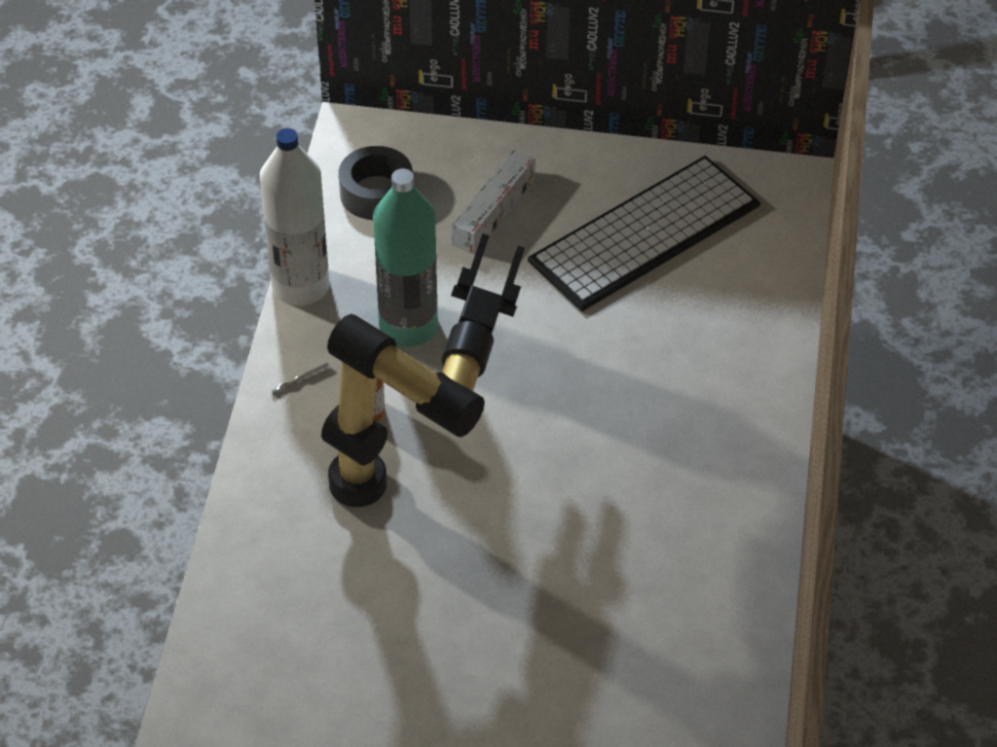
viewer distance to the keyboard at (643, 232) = 3.51 meters.
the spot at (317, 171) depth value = 3.27 meters.
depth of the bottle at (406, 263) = 3.24 meters.
